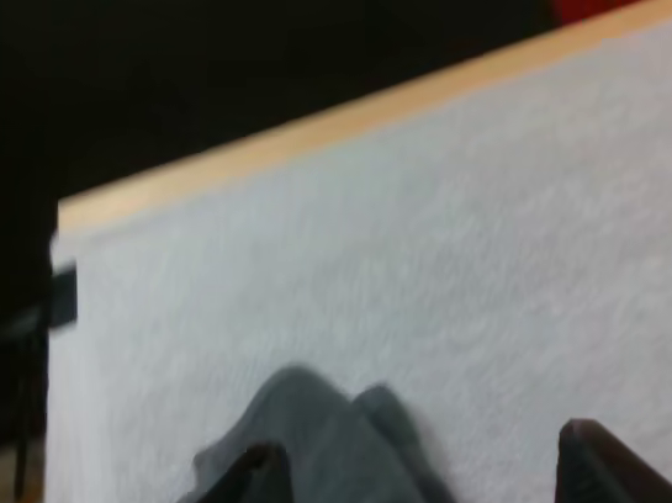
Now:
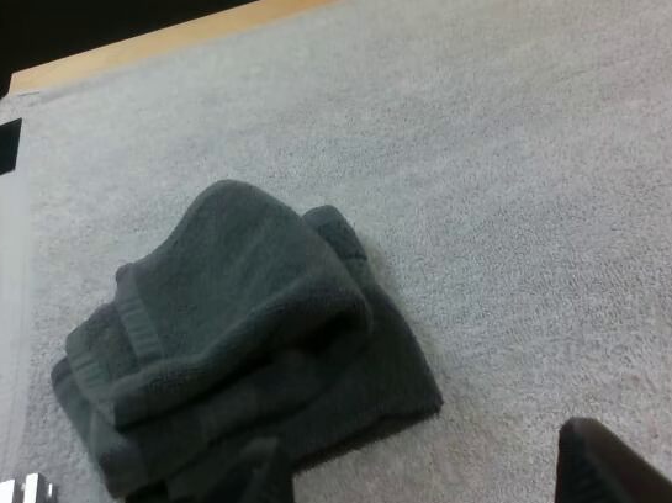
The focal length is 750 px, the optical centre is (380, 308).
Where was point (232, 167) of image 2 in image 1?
[284, 324]
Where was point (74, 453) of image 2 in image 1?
out of view
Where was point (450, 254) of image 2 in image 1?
[494, 428]
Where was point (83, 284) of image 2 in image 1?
[158, 458]
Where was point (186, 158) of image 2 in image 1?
[240, 313]
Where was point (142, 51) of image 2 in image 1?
[184, 187]
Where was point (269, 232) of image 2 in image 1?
[334, 434]
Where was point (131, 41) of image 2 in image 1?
[172, 174]
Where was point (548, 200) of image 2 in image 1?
[580, 369]
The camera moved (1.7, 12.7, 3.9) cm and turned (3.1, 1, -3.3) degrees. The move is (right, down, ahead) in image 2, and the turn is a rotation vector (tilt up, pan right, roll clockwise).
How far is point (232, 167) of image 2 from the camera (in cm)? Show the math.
In image 1: (284, 324)
Lens distortion: small
Without the rotation = (284, 324) rotated by (-3.1, -1, 3.3) degrees = (268, 359)
Parallax in y = 359 - 167 = 192 px
Pixels from centre = 359 - 308 = 51 px
Depth = (focal length * move down - pixels from centre * move ahead) / parallax = (750 * 12.7 - 51 * 3.9) / 192 = (9525 - 198.9) / 192 = 9326.1 / 192 = 48.6 cm
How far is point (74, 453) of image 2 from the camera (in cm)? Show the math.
In image 1: out of view, so can't triangulate
Estimated depth ≈ 36.8 cm
